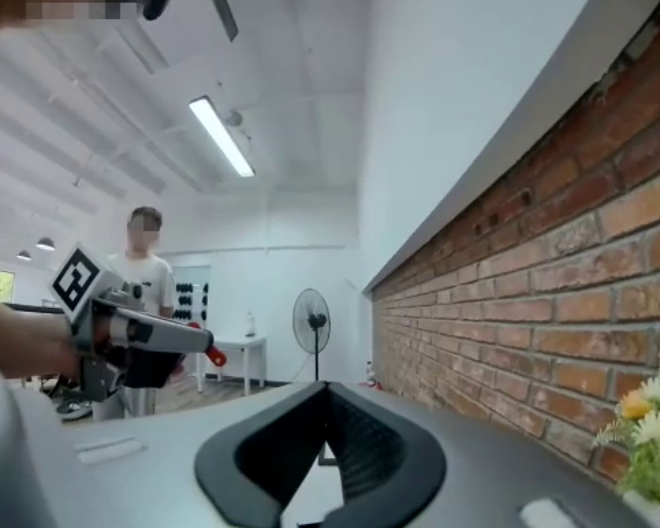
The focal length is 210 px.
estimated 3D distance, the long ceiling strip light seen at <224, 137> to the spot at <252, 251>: 1.78 metres
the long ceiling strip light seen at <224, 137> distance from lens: 1.86 metres
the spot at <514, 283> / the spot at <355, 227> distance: 2.85 metres
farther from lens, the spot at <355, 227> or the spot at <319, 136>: The spot at <355, 227>
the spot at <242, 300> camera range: 3.06 metres
